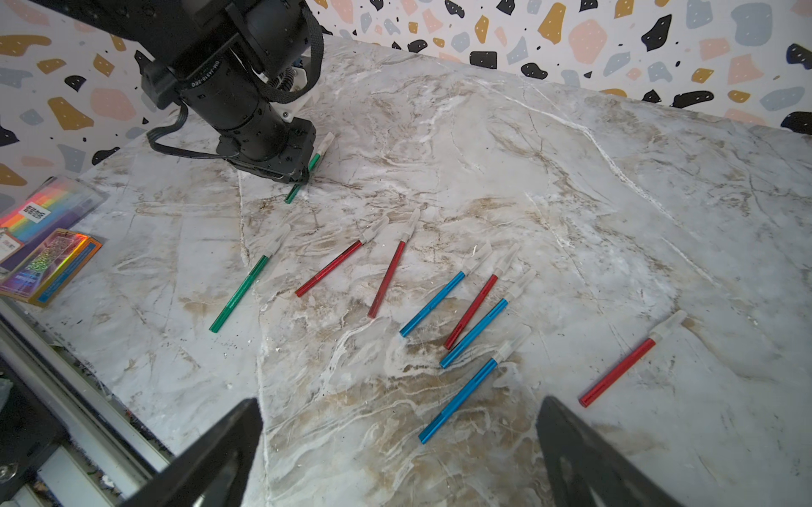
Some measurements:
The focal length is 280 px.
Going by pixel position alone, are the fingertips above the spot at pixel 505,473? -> yes
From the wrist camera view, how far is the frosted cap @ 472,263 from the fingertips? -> about 9.6in
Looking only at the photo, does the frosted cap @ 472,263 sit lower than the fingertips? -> no
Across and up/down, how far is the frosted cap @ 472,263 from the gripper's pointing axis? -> right by 3.1in; down by 2.6in
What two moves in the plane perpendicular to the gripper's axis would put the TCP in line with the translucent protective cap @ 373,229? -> left by 1.4in; down by 1.9in
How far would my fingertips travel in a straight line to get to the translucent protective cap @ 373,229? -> about 10.9in
